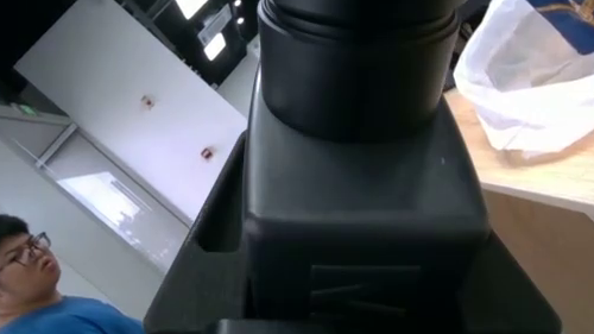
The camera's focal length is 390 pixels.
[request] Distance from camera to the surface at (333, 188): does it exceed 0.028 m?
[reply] Yes.
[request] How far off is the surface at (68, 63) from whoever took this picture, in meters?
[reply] Its depth is about 3.413 m.
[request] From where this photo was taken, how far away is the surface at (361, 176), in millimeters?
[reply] It's about 64 mm away.
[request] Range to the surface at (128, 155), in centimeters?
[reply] 352.0 cm or so.
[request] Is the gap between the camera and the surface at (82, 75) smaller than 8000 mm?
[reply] Yes.
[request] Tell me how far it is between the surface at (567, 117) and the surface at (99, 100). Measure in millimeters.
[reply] About 3701 mm, straight-line.
